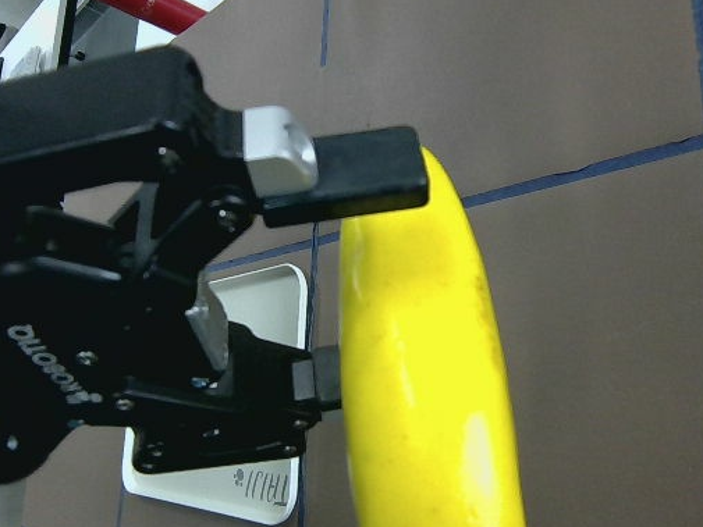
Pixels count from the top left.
**Question:** So how far away from us is the surface at [223, 509] in this picture? Use a full sentence.
**Answer:** The z-distance from the camera to the surface at [223, 509] is 28.0 inches.

**Question:** The surface at [585, 481] or the surface at [120, 451]: which one is farther away from the camera? Use a full sentence.
**Answer:** From the camera's viewpoint, the farther of the surface at [585, 481] and the surface at [120, 451] is the surface at [120, 451].

**Question:** Could you estimate how far the surface at [167, 451] is from the camera? Use a full sentence.
**Answer:** The distance between the camera and the surface at [167, 451] comes out to 9.8 inches.

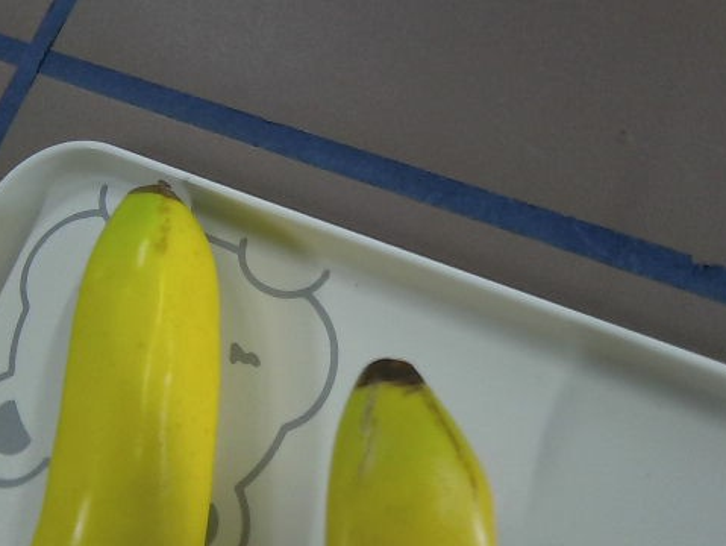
**Question:** So how far away from us is the surface at [646, 53] in this picture? Use a full sentence.
**Answer:** The z-distance from the camera to the surface at [646, 53] is 8.1 inches.

**Question:** The surface at [219, 32] or the surface at [467, 320]: which one is farther away from the camera? Use a full sentence.
**Answer:** From the camera's viewpoint, the farther of the surface at [219, 32] and the surface at [467, 320] is the surface at [219, 32].

**Question:** Could you estimate how far the surface at [414, 352] is from the camera? Use a full sentence.
**Answer:** The distance between the camera and the surface at [414, 352] comes out to 7.8 inches.

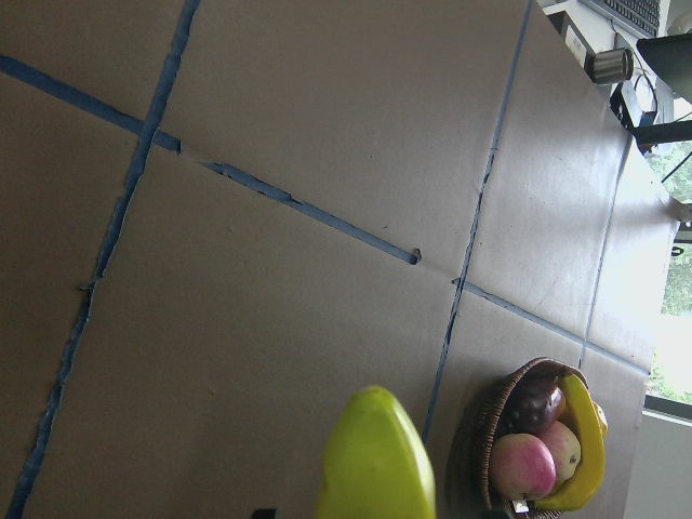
**Question:** So how far away from us is the surface at [36, 100] in this picture? Use a full sentence.
**Answer:** The z-distance from the camera to the surface at [36, 100] is 11.5 inches.

**Question:** The surface at [557, 78] or the surface at [421, 157]: which one is farther away from the camera? Use a full sentence.
**Answer:** From the camera's viewpoint, the farther of the surface at [557, 78] and the surface at [421, 157] is the surface at [557, 78].

**Question:** Could you estimate how far the surface at [173, 186] is from the camera? Use a full sentence.
**Answer:** The distance between the camera and the surface at [173, 186] comes out to 13.9 inches.

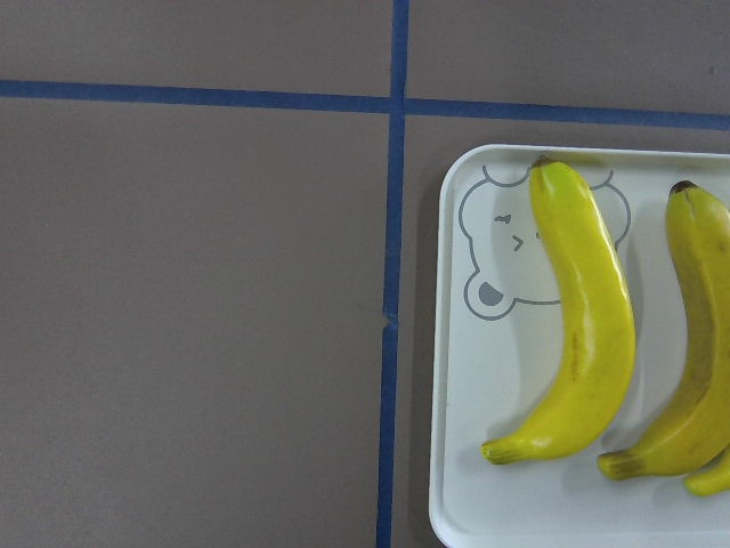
**Question:** So how far away from us is the surface at [524, 215] in this picture? Use a full sentence.
**Answer:** The z-distance from the camera to the surface at [524, 215] is 13.5 inches.

**Question:** Could you estimate how far the surface at [221, 56] is from the camera? Use a full sentence.
**Answer:** The distance between the camera and the surface at [221, 56] comes out to 12.7 inches.

